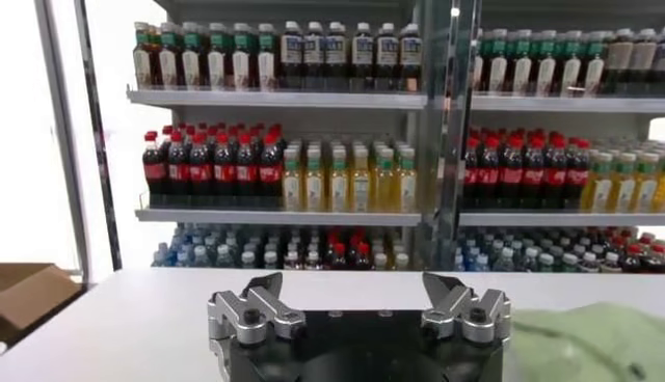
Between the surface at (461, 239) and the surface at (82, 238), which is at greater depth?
surface at (82, 238)
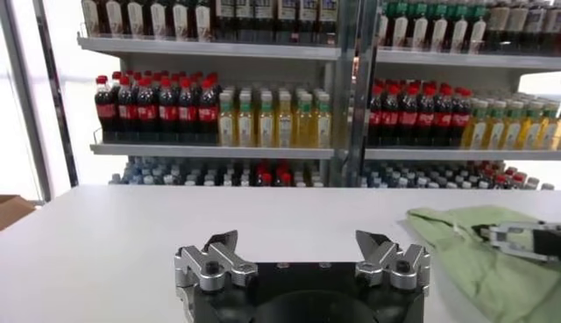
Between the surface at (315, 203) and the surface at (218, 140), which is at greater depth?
surface at (218, 140)
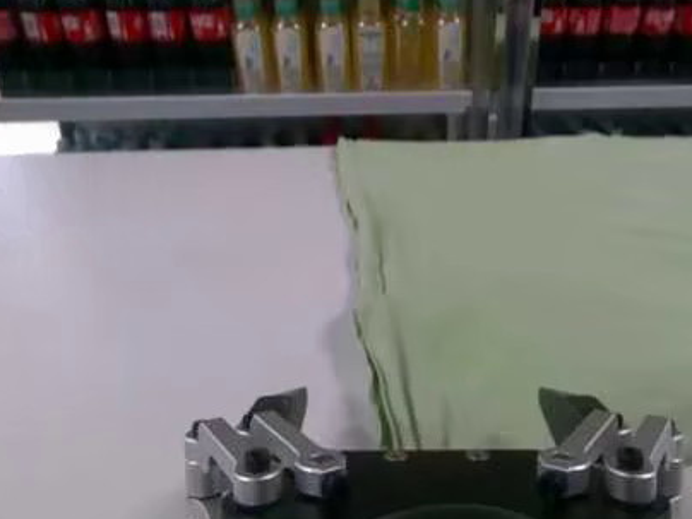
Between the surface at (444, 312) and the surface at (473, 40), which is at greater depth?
surface at (473, 40)
